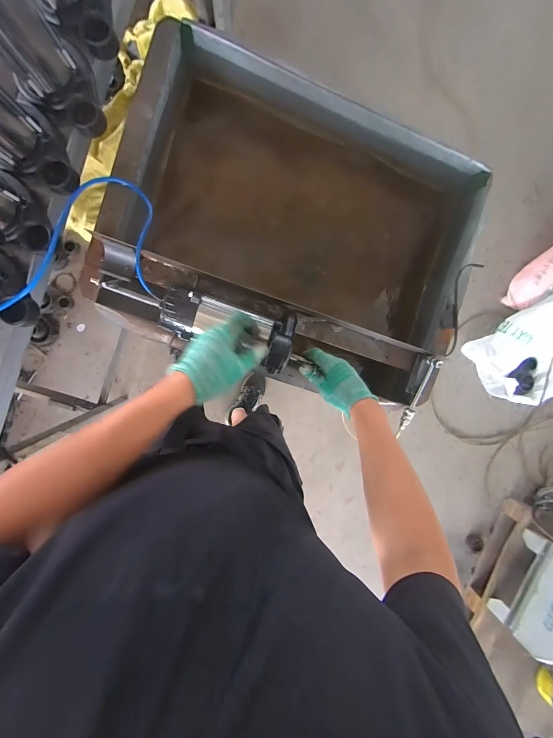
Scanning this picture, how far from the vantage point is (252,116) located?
655mm

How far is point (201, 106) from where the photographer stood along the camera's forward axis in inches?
24.57

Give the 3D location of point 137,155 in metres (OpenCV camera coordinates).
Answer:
(-0.258, -0.394, 0.537)

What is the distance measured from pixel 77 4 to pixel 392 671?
957mm

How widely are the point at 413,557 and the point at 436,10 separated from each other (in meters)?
2.332

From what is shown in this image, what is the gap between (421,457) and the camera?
153.5 cm

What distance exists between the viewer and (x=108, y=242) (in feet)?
1.705

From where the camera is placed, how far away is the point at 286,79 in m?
0.595

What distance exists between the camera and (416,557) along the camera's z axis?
37.6cm

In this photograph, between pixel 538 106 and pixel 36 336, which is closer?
pixel 36 336

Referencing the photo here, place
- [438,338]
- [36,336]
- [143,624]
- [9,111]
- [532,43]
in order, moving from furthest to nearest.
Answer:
[532,43] > [36,336] > [438,338] > [9,111] > [143,624]

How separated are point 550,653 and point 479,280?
160.2cm

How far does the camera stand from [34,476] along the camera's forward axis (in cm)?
27.6

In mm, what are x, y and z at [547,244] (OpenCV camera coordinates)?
(1347, -619, 1441)

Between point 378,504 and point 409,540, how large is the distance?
0.058 meters

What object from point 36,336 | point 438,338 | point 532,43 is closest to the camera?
point 438,338

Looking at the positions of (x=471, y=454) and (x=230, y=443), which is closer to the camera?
(x=230, y=443)

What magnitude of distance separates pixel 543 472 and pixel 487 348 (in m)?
0.797

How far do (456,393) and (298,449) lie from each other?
0.845 meters

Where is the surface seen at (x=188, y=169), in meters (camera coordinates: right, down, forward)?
(-0.205, -0.462, 0.674)

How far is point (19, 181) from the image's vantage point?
501 millimetres

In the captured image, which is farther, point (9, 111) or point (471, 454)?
point (471, 454)

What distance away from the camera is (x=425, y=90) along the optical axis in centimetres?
127.6
